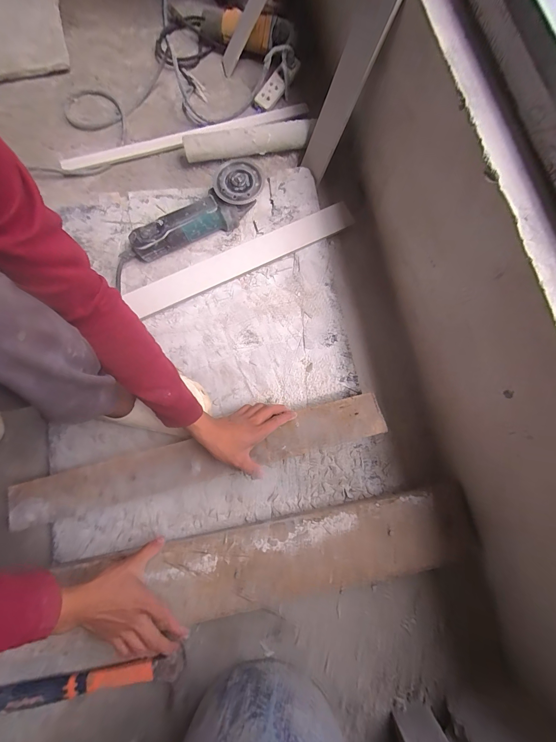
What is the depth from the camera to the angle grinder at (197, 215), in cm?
63.5
